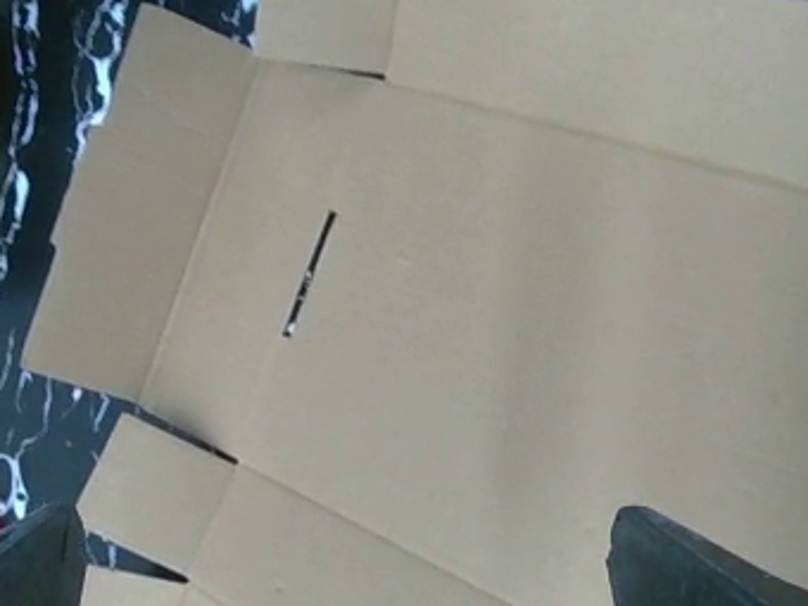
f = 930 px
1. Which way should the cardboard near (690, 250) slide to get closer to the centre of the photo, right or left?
left
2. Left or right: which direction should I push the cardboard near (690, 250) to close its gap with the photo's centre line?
left
